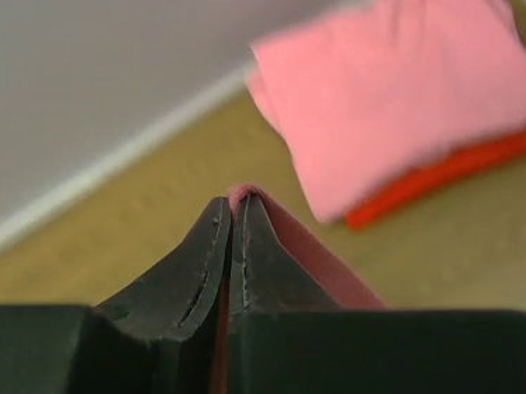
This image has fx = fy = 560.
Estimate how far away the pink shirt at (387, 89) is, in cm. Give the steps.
Physical span ≈ 22.6 cm
Endpoints: (287, 142), (512, 24)
Span in pixels = √((512 − 287)² + (142 − 24)²) = 254 px
Depth = focal length × physical span / span in pixels = 560 × 22.6 / 254 = 49.8 cm
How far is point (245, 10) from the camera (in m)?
0.591
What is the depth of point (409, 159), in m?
0.467
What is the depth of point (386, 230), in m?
0.504
